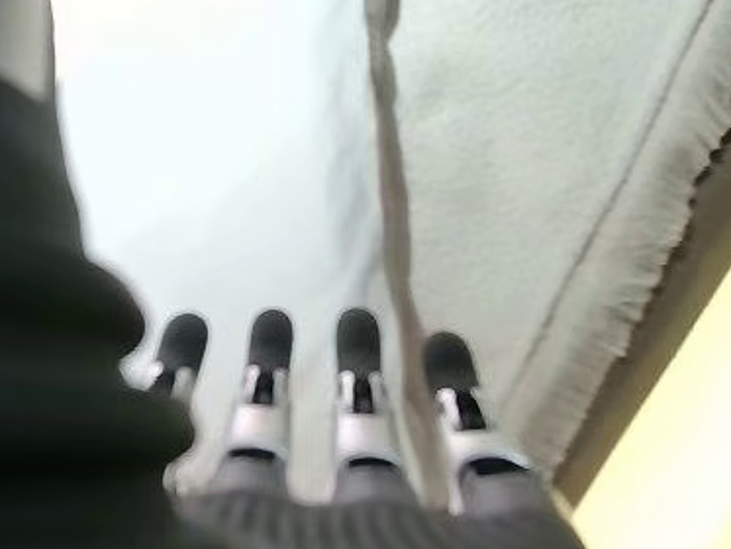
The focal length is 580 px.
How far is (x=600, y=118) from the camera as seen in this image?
0.54 m

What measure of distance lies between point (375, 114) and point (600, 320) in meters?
0.26

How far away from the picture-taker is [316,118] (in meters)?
0.55

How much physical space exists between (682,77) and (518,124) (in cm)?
13.2

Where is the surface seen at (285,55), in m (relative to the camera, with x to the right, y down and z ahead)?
(-0.086, -0.231, 0.613)

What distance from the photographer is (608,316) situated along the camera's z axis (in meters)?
0.54

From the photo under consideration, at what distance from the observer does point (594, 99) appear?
0.54m

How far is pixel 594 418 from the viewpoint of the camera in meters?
0.62

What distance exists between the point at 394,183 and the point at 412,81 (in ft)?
0.35

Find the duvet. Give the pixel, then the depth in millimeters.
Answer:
[226,100], 661 millimeters

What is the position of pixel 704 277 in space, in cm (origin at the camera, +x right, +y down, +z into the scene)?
(32.0, 0.4, 62.0)

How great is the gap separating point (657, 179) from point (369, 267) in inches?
9.68

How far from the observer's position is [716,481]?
2.119ft

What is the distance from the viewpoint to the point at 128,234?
690mm

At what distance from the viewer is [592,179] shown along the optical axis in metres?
0.53
